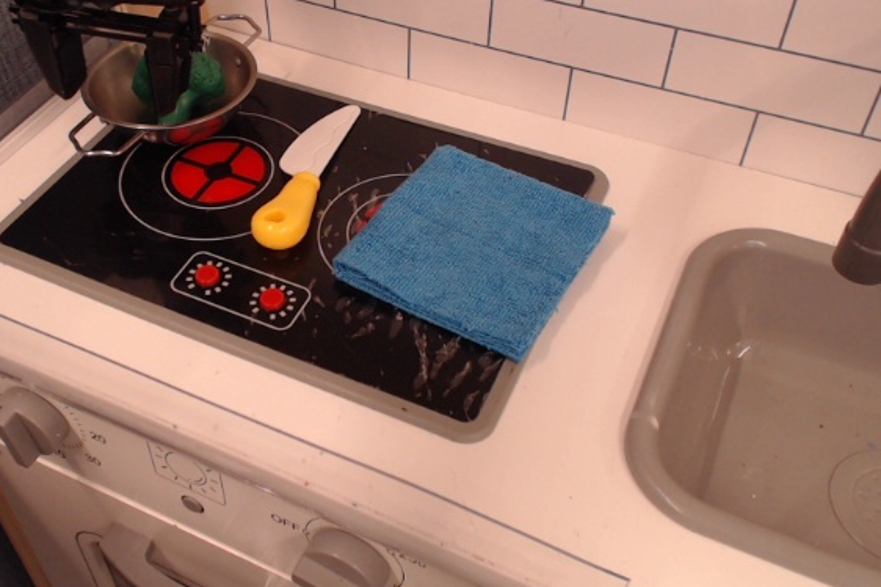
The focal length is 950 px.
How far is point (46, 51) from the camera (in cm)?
48.2
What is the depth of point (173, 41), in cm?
46.4
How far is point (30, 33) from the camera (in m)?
0.48
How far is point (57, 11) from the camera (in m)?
0.48
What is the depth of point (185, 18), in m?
0.47
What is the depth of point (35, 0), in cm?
47.4
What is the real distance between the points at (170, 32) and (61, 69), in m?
0.07
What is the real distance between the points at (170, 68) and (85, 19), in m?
0.05
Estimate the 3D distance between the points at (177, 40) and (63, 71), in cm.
7.1
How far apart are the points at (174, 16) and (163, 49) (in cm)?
1.7
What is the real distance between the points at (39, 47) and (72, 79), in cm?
3.0
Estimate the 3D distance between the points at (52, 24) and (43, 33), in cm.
0.7
